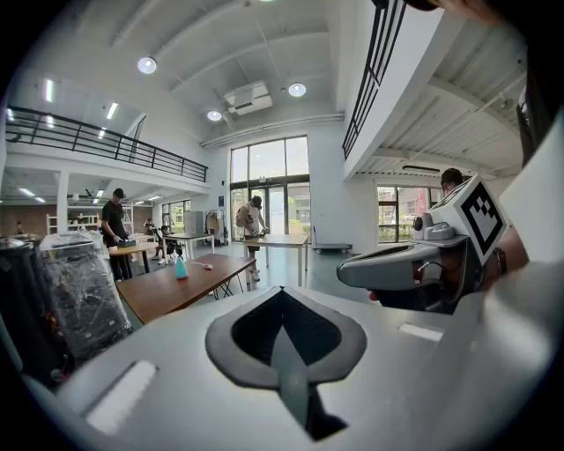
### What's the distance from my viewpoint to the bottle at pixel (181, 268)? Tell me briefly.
71cm.

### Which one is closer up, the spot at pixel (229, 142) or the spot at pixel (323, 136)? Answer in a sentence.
The spot at pixel (323, 136) is nearer the lens.

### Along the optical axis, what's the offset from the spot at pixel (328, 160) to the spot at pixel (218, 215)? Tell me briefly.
Close to 94cm.

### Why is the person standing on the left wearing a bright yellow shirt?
Their shirt is black, not yellow.

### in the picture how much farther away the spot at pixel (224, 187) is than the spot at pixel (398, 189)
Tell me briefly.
Around 142cm, I think.

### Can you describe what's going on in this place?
This is a bright, high-ceilinged workshop with railed upper levels and tall windows at the back. A few people are around, some standing at tables, and something wrapped in clear plastic sits on the left. On the right is a grey device with a black-and-white square marker near it.

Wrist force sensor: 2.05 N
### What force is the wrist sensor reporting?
2.05 N

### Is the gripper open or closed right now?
It looks closed.

